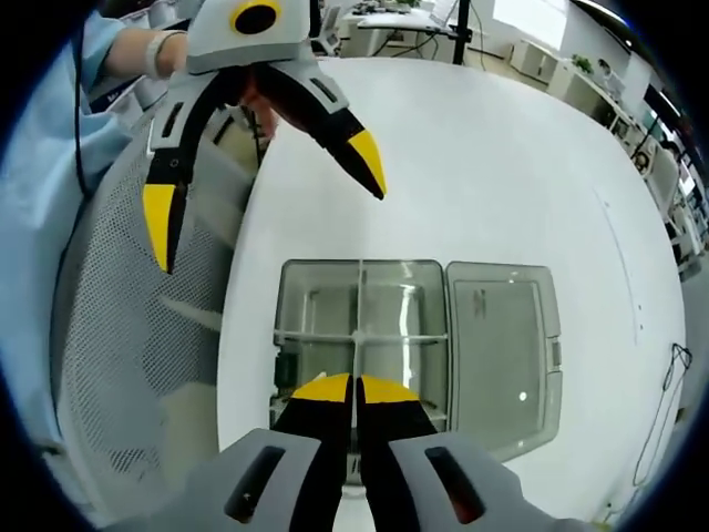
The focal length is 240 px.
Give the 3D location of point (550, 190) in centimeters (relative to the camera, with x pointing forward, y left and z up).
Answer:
(23.3, -27.7, 11.6)

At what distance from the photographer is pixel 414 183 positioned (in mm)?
242

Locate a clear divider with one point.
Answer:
(359, 323)

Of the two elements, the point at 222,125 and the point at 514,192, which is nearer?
the point at 514,192

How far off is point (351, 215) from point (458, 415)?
0.20m

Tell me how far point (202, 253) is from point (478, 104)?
1.653 ft

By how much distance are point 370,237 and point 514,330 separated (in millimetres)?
154

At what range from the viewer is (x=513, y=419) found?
127mm

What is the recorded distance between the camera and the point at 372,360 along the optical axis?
0.18 m

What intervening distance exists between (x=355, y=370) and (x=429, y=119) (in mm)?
351

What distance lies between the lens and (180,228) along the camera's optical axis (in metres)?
0.11

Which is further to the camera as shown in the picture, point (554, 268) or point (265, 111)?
point (554, 268)

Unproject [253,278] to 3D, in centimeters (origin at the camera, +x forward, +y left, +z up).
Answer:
(21.3, 10.0, -0.7)

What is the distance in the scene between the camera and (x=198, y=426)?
16.5 cm

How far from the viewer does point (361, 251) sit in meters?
0.21

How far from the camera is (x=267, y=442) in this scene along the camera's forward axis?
50 mm

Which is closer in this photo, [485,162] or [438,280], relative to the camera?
[438,280]

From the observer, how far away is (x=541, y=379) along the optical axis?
0.446 ft

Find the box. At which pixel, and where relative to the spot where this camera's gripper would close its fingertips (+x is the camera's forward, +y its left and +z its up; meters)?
[315, 310], offset (0.072, 0.038, 0.028)
